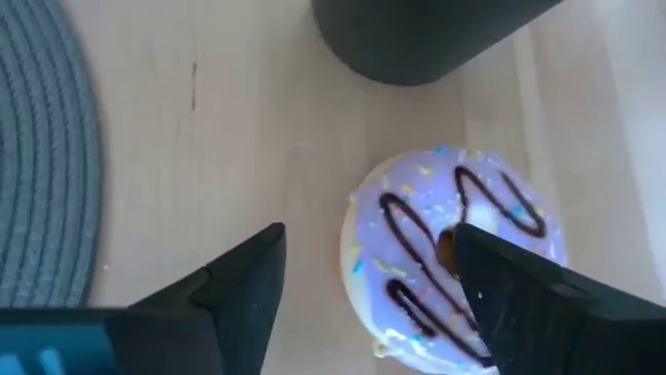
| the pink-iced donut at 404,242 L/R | right |
